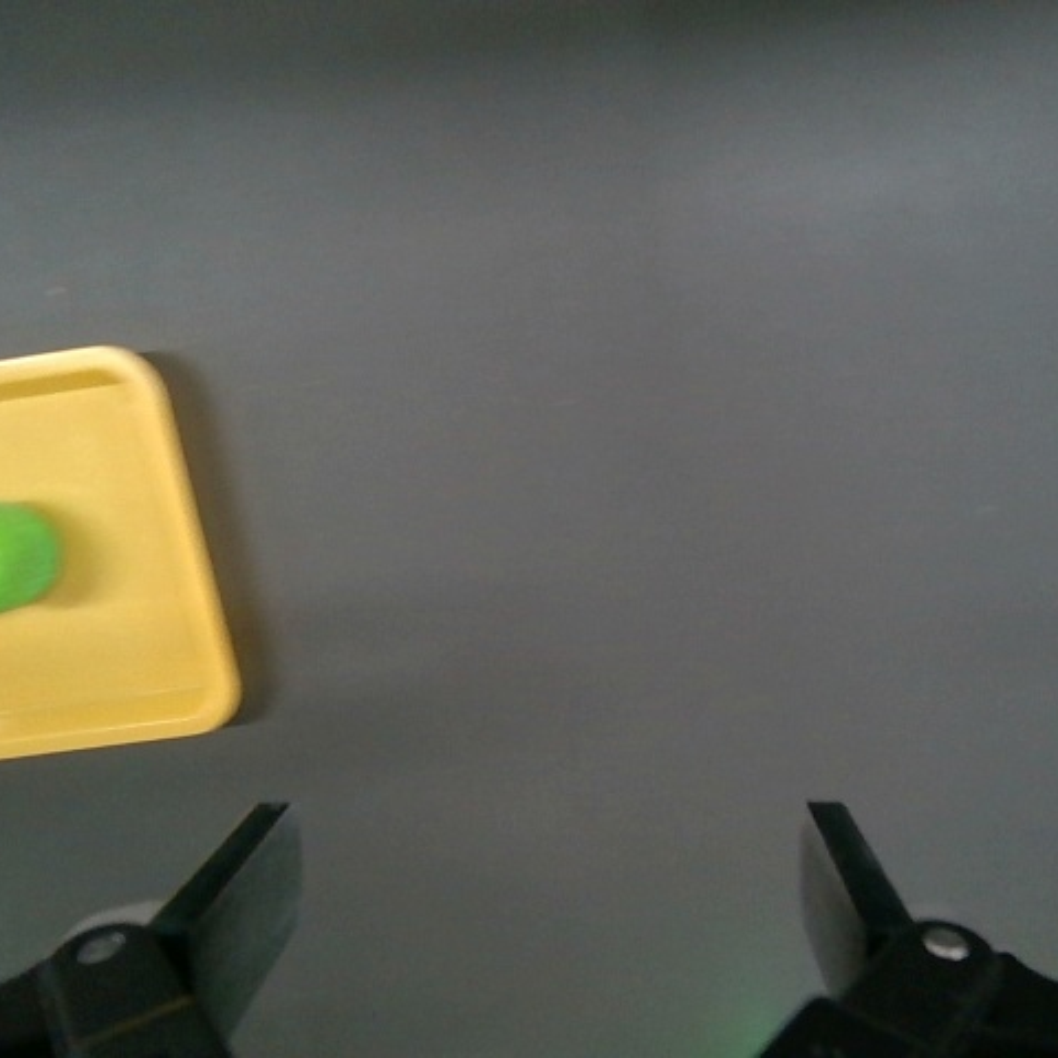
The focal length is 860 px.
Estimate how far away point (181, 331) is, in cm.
53.9
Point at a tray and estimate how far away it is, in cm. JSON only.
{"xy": [124, 441], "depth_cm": 54.8}
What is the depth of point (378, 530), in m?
0.569
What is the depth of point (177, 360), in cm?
54.3
